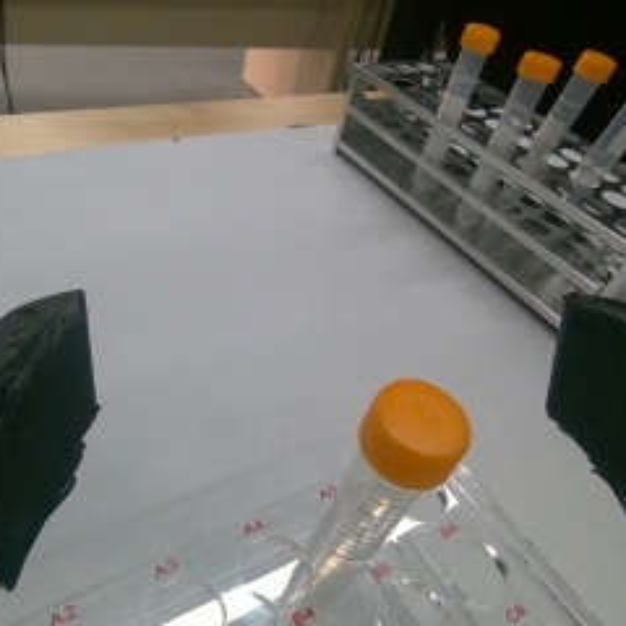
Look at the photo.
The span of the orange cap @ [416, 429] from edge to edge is twenty millimetres.
